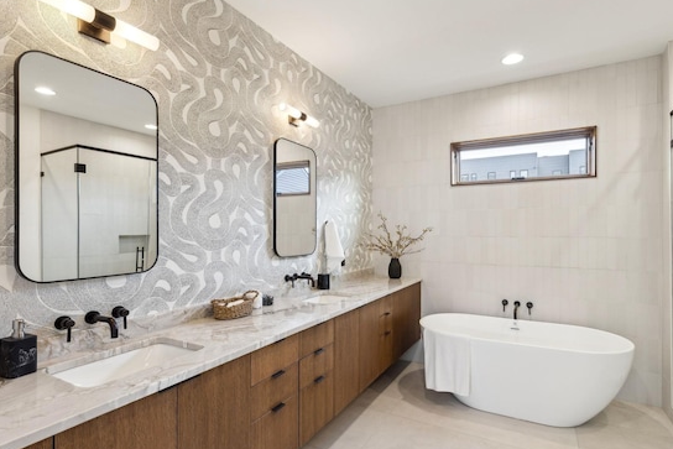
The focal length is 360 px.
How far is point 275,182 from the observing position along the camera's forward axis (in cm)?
255

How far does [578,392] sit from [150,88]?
10.2 feet

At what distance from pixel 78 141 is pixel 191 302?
3.02ft

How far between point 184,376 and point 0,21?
1420mm

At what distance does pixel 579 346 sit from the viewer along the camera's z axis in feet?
9.18

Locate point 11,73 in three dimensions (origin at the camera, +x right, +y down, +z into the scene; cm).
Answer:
(-117, -55, 136)

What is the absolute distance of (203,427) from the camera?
1.34m

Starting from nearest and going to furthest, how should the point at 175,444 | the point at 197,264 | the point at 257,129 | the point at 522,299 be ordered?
the point at 175,444
the point at 197,264
the point at 257,129
the point at 522,299

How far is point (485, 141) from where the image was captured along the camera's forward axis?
3.39m

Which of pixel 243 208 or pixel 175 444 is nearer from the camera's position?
pixel 175 444

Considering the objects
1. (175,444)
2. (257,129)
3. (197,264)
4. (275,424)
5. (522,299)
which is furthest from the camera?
(522,299)

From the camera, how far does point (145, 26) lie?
179cm

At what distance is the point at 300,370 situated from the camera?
187cm

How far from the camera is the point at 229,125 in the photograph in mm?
2217

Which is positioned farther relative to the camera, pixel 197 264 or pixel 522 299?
pixel 522 299

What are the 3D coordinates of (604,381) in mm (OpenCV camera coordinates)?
(1752, 1027, 2213)

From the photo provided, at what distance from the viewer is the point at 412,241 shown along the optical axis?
12.2ft

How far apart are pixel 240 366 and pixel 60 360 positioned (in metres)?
0.65

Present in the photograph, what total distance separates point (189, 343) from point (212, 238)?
68 cm

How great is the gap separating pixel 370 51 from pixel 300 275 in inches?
71.1

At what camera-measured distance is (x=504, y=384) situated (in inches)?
97.6

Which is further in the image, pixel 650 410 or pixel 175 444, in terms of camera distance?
pixel 650 410

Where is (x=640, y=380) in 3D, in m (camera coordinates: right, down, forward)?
(2.43, 1.25, 2.70)
